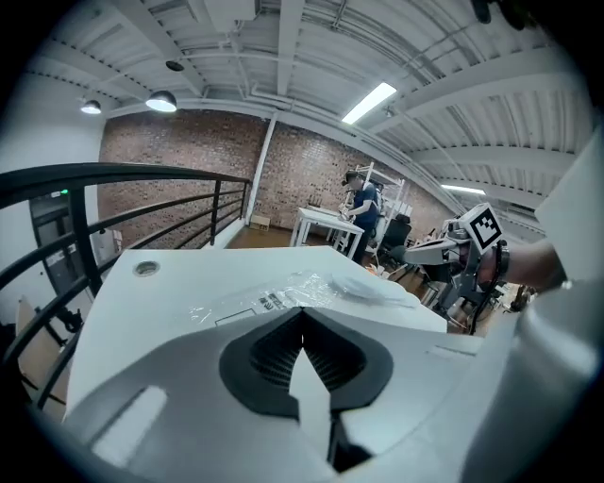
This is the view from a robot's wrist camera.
Which of these two is further from the camera: the slipper seen at (370, 283), the bag seen at (283, 293)?
[A] the slipper [B] the bag
=> [A]
Compare the depth of pixel (329, 233) and pixel (295, 124); which is closer to the camera?
[A] pixel (295, 124) [B] pixel (329, 233)
=> [A]
Pixel (180, 272) or pixel (367, 164), farther from camera?
[A] pixel (367, 164) [B] pixel (180, 272)
=> [A]
I need the actual distance from pixel (195, 134) to the slipper seen at (370, 283), not the on-screen one.
[A] 328.6 inches [B] 152.9 inches
=> [B]
Please compute the straight-line distance between the bag seen at (283, 293) and pixel (294, 250).
[A] 3.0 inches [B] 19.2 inches [C] 5.5 inches [D] 10.3 inches
=> [D]
What is the distance between pixel (329, 233) and pixel (367, 164), measured point to point?
[A] 341.9 inches [B] 77.2 inches [C] 36.7 inches [D] 162.5 inches
=> [B]
depth of pixel (276, 249)
[A] 43.3 inches [B] 9.9 inches [C] 90.6 inches [D] 20.7 inches
=> [D]
Judging from the image, how far is pixel (180, 272) from pixel (295, 124)?
[A] 29.4 inches [B] 275.7 inches [C] 62.0 inches [D] 130.8 inches
=> [D]
